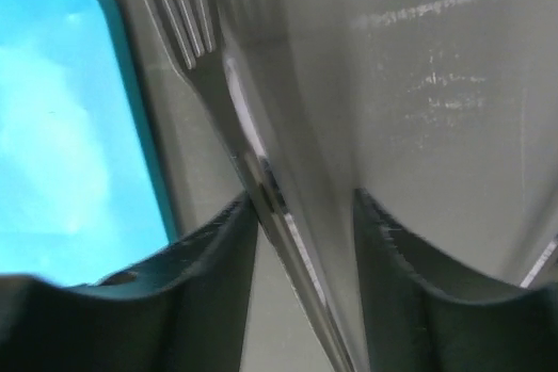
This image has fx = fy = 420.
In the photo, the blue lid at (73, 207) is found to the left of the gripper.
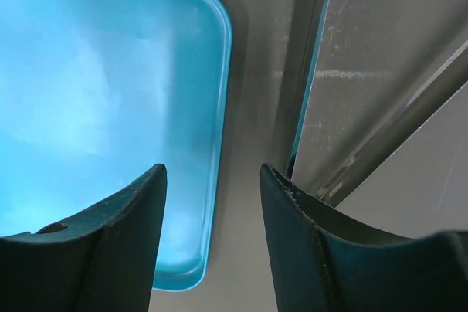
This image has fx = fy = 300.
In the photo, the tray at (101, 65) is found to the left of the gripper.
